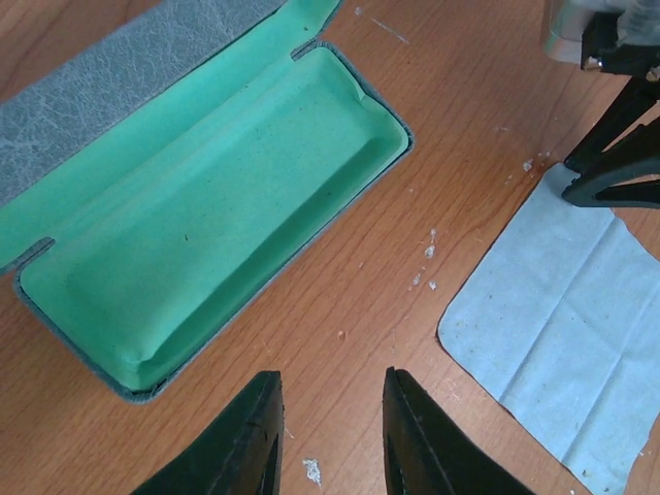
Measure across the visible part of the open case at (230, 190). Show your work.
Physical size ~ 16.2 cm
Opposite edges: (47, 324), (371, 88)
Size in pixels = sqrt((371 - 47)**2 + (324 - 88)**2) = 401 px
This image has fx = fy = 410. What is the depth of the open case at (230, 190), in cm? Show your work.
Distance = focal length * physical size / size in pixels = 410 * 16.2 / 401 = 16.6 cm
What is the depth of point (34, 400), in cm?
14.9
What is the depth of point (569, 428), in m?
0.21
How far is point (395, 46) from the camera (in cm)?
21.2
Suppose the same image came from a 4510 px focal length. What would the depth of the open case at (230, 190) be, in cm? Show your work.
Distance = focal length * physical size / size in pixels = 4510 * 16.2 / 401 = 182.2 cm
